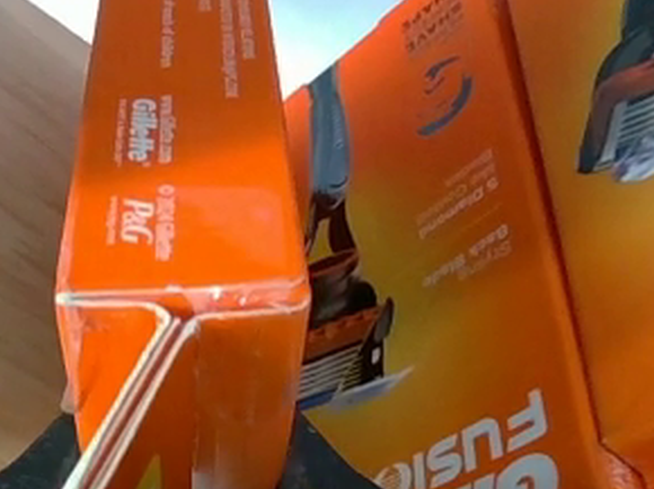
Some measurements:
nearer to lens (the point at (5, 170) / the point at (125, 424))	The point at (125, 424)
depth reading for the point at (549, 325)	0.165 m
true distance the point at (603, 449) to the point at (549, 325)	0.026 m
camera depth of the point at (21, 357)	0.195 m
